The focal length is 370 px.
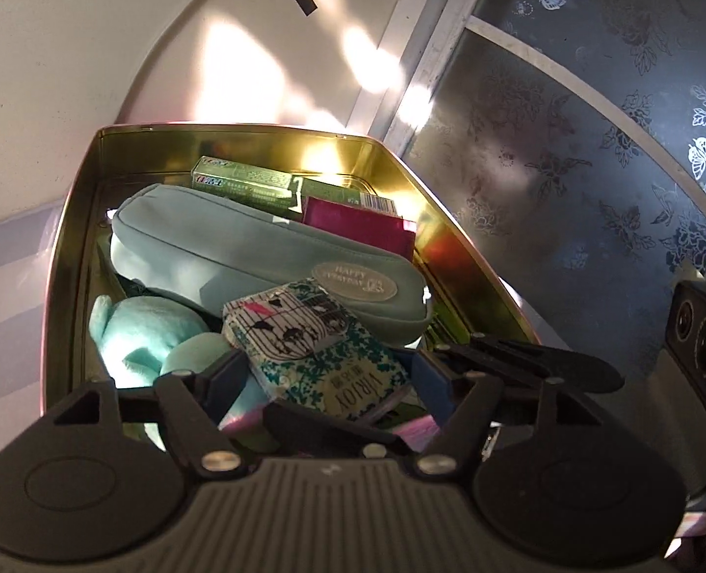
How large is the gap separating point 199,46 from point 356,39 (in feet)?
0.766

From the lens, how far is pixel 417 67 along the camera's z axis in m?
0.473

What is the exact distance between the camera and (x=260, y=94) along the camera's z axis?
1.239ft

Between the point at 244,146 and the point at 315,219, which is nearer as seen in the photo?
the point at 315,219

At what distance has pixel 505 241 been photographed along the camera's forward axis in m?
0.519

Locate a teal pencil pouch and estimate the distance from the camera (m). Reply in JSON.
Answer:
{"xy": [239, 255], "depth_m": 0.208}

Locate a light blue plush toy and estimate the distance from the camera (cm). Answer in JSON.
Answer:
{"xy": [146, 334], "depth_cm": 14.8}

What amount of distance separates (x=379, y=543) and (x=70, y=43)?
34.5 centimetres

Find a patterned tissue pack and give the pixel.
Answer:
[308, 343]

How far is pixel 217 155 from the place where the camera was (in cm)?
33.2

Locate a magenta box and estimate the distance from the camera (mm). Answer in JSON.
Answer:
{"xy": [362, 226], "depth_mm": 289}

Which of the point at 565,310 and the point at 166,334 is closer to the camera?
the point at 166,334

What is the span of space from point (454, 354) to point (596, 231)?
391 mm

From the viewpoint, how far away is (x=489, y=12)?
37.8 cm

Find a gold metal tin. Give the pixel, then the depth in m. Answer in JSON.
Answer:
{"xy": [70, 231], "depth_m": 0.179}

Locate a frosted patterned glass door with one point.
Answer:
[583,152]

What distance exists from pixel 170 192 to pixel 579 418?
9.81 inches

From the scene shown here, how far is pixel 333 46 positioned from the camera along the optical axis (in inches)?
15.70

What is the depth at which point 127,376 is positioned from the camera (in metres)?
0.133

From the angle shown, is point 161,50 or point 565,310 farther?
point 565,310

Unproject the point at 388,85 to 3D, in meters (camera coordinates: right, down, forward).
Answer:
(0.057, -0.296, 0.481)

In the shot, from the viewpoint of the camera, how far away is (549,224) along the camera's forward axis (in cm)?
46.2

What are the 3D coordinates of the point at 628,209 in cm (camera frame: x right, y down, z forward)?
(36.7, -9.6, 37.5)
